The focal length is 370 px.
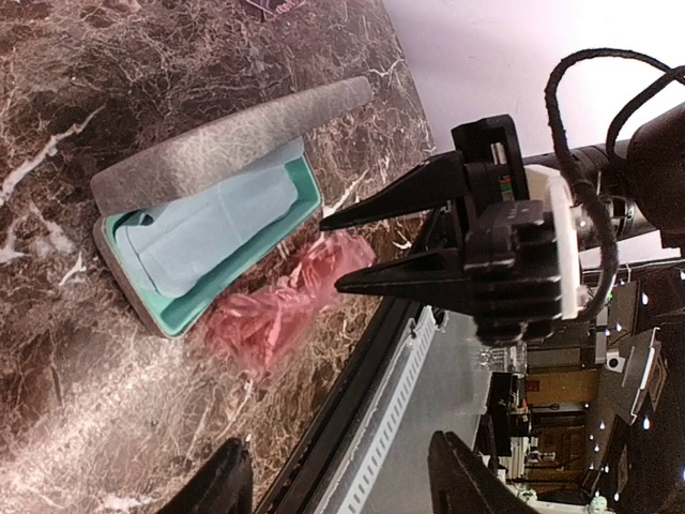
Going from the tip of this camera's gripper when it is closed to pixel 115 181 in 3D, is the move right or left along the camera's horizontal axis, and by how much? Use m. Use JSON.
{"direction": "left", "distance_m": 0.077}

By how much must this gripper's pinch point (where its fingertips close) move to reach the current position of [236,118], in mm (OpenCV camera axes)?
(-34, -99, 17)

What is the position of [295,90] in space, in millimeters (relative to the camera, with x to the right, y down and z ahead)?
(-31, -141, 286)

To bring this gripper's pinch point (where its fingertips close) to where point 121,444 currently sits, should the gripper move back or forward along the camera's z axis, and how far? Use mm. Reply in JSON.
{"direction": "forward", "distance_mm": 43}

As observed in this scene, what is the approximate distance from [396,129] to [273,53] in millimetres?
249

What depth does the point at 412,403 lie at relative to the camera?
409 mm

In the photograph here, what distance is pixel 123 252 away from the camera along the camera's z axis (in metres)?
0.149

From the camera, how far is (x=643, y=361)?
54.0 centimetres

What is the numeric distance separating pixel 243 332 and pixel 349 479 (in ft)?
0.575

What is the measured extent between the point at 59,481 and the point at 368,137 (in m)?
0.399

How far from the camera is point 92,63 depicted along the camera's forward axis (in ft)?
0.454

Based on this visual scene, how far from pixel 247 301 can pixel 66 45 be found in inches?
7.01

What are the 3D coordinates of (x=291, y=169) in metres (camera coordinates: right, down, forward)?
(-0.030, -0.064, 0.258)

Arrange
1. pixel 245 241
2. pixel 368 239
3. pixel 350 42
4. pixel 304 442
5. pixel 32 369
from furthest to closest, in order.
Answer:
pixel 350 42 > pixel 368 239 > pixel 304 442 > pixel 245 241 > pixel 32 369

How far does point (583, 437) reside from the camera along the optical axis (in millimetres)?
3003

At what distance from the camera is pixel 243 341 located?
0.212 metres

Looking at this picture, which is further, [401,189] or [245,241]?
[245,241]

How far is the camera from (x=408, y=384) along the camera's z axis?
1.313ft

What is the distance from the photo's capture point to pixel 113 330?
0.144 metres

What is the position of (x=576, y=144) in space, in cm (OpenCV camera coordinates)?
(46.1, -21.7, 57.0)

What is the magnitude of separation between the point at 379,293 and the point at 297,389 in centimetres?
10.8

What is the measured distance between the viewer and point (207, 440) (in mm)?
177

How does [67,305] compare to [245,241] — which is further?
[245,241]

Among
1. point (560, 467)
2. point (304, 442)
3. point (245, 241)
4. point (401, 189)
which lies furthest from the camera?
point (560, 467)

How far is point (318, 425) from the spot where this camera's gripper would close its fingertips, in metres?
0.183

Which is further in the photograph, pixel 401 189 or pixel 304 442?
pixel 304 442

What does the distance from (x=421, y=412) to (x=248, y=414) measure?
11.50 inches
